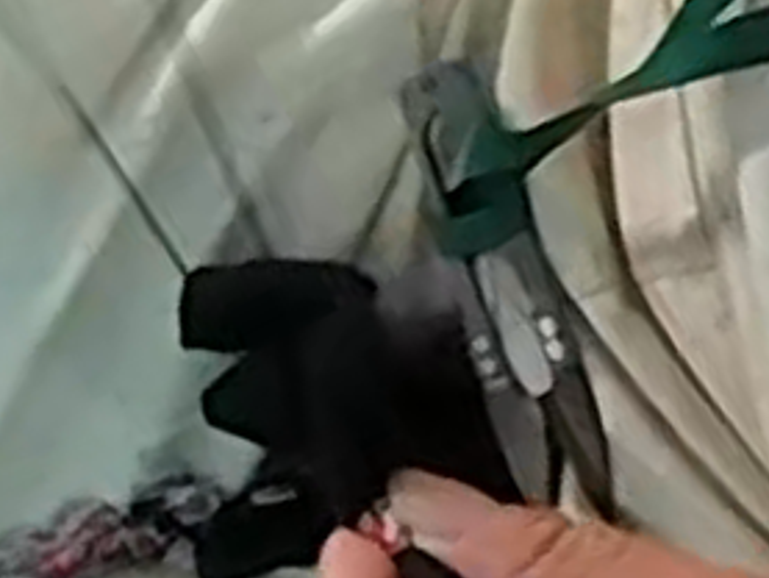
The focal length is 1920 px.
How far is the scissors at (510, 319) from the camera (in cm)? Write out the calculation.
Edge pixels: (440, 62), (565, 505)
Physical size across the view ≈ 9.9 cm
Size in pixels = √((565 − 440)² + (505 − 62)²) = 460 px
Depth = focal length × physical size / size in pixels = 1920 × 9.9 / 460 = 41.3 cm
